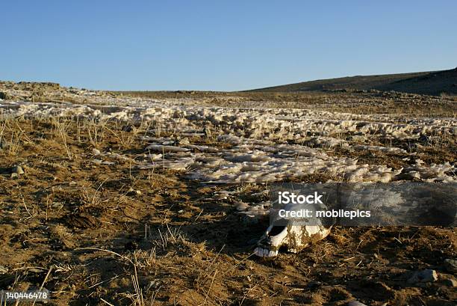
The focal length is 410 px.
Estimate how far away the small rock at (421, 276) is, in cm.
319.3
